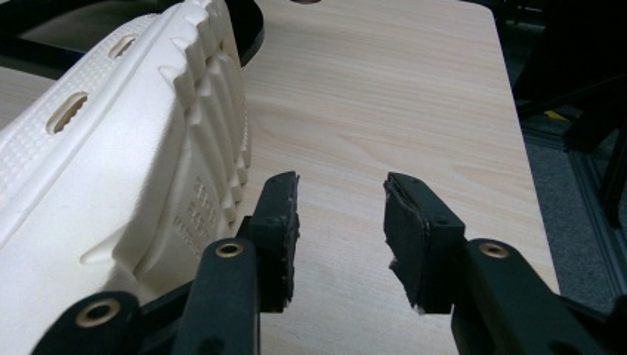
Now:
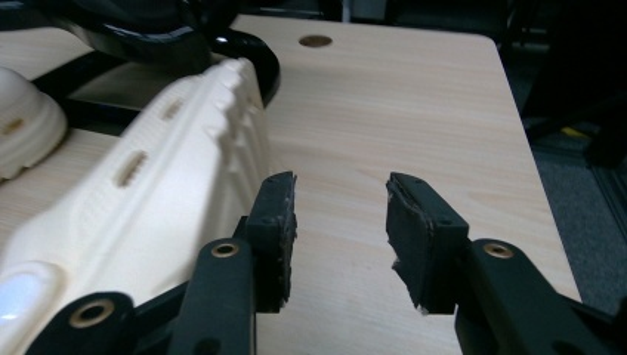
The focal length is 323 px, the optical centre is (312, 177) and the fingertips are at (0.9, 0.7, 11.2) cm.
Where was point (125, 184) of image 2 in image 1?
[60, 130]
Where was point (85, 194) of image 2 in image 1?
[8, 139]
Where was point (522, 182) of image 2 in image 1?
[508, 158]
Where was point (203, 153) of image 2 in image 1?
[156, 96]
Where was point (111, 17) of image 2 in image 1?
out of view
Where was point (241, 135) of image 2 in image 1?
[208, 84]
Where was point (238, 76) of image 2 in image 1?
[205, 11]
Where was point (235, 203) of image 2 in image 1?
[197, 158]
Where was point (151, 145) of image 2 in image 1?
[95, 86]
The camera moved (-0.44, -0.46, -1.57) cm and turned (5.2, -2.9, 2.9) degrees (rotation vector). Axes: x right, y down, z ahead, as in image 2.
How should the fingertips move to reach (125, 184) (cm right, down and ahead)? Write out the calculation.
In image 1: (60, 130)
Lens distortion: small
Without the rotation = (60, 130) rotated by (-5.2, 2.9, -2.9) degrees = (86, 173)
Parallax in x = 86 − 125 = -39 px
Pixels from centre = 86 − 312 = -226 px
Depth = (focal length × move right − pixels from centre × move ahead) ÷ parallax = (323 × (-0.44) − (-226) × (-1.57)) ÷ (-39) = (-142.12 − 354.82) ÷ (-39) = -496.94 ÷ (-39) = 12.7 cm
Right of the camera = (x − centre x) × depth ÷ focal length = (125 − 312) × 12.7 ÷ 323 = -7.4 cm
Down from the camera = (y − centre y) × depth ÷ focal length = (184 − 177) × 12.7 ÷ 323 = 0.3 cm
From the fingertips = (right, down, depth) − fingertips = (-7.4, 0.3, 12.7) − (0.9, 0.7, 11.2) = (-8.3, -0.4, 1.5) cm
Is that point where the fingertips would close? no
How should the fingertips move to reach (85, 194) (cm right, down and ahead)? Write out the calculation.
In image 1: (8, 139)
Lens distortion: small
Without the rotation = (8, 139) rotated by (-5.2, 2.9, -2.9) degrees = (38, 184)
Parallax in x = 38 − 85 = -47 px
Pixels from centre = 38 − 312 = -274 px
Depth = (focal length × move right − pixels from centre × move ahead) ÷ parallax = (323 × (-0.44) − (-274) × (-1.57)) ÷ (-47) = (-142.12 − 430.18) ÷ (-47) = -572.3 ÷ (-47) = 12.2 cm
Right of the camera = (x − centre x) × depth ÷ focal length = (85 − 312) × 12.2 ÷ 323 = -8.6 cm
Down from the camera = (y − centre y) × depth ÷ focal length = (194 − 177) × 12.2 ÷ 323 = 0.6 cm
From the fingertips = (right, down, depth) − fingertips = (-8.6, 0.6, 12.2) − (0.9, 0.7, 11.2) = (-9.5, -0.1, 1.0) cm
Is that point where the fingertips would close? no
